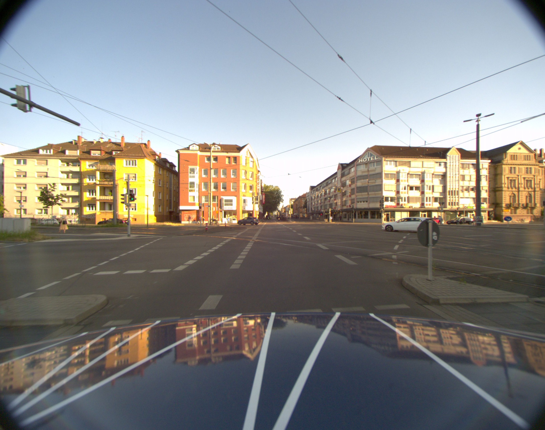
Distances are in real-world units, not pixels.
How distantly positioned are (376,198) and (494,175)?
117ft

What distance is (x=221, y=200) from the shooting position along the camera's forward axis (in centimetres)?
4562

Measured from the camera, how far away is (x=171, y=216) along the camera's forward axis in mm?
56224

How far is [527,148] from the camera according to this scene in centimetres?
5213

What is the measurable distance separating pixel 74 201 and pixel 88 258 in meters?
54.1

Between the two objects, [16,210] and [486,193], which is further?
[486,193]

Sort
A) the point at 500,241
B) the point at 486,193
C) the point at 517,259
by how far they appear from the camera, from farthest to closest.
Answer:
1. the point at 486,193
2. the point at 500,241
3. the point at 517,259

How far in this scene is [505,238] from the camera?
13.6 metres

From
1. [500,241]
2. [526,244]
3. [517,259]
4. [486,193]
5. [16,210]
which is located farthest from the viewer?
[486,193]

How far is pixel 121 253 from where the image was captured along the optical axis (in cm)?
862

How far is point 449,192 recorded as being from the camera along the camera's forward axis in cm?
4905

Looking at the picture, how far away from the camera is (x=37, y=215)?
141 feet

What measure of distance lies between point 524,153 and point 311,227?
234ft

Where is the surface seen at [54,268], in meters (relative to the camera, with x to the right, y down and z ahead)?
(-7.26, 1.69, 6.35)

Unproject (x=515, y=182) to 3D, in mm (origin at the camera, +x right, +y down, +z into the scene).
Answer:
(65286, -9402, 51695)

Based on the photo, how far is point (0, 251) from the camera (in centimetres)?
917

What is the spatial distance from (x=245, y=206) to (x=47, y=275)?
41455 millimetres

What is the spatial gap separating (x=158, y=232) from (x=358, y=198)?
48190mm

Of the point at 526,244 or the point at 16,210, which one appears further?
the point at 16,210

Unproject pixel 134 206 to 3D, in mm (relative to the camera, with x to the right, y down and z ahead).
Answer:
(-30993, -2279, 42577)

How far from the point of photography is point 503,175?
5137 cm

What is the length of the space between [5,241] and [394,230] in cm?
2848

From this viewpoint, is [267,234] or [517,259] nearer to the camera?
[517,259]
